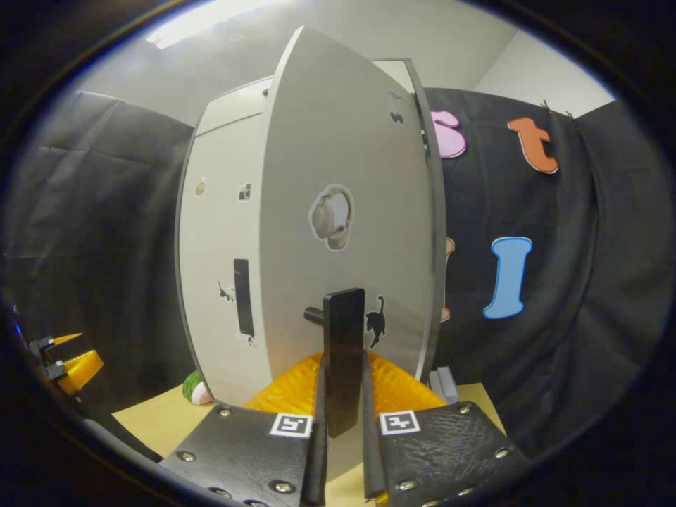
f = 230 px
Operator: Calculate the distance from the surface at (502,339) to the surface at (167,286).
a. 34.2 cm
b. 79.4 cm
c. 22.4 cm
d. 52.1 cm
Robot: b
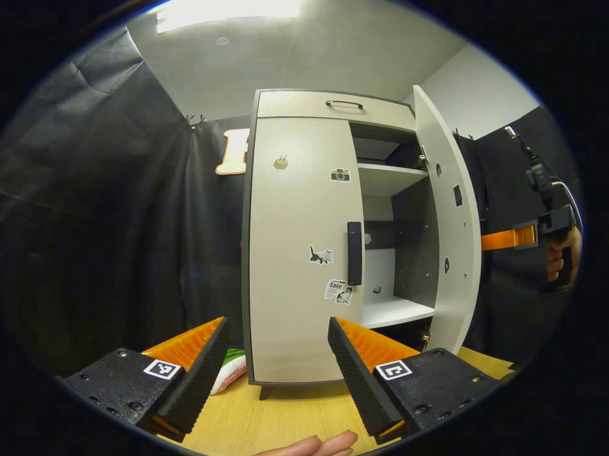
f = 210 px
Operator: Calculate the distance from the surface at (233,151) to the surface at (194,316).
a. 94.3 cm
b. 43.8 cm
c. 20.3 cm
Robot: a
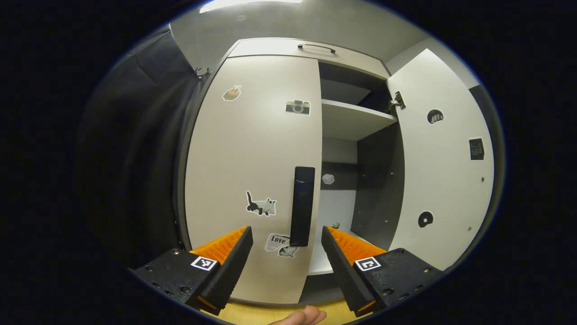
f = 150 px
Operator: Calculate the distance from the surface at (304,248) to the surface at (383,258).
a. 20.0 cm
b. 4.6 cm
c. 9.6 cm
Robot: a
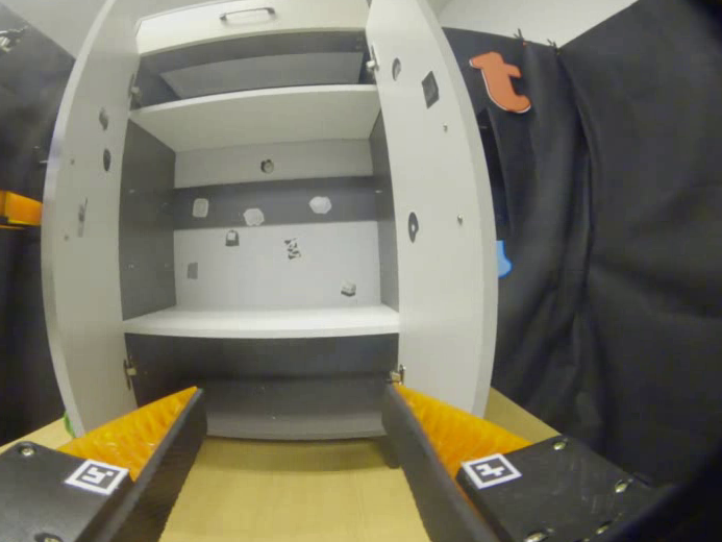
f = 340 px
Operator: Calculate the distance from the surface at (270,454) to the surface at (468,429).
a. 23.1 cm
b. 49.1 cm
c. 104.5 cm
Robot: b
